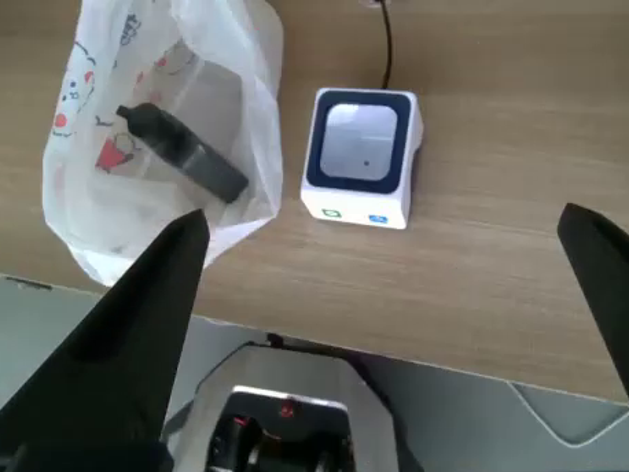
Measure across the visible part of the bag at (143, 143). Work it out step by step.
Physical size ≈ 19.3 cm
Opposite edges: (47, 143), (280, 143)
Size in the image = 280 − 47 = 233 px
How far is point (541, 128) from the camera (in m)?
0.422
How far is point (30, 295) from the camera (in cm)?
138.5
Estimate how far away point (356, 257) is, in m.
0.433
